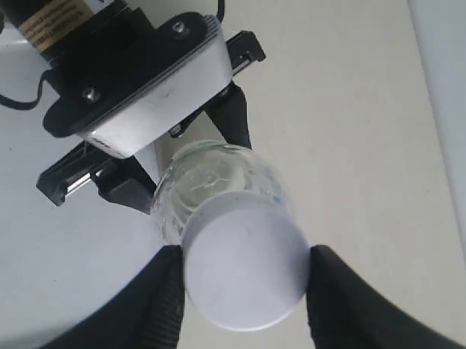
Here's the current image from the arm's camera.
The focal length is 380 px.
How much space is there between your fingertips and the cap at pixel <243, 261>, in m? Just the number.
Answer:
0.018
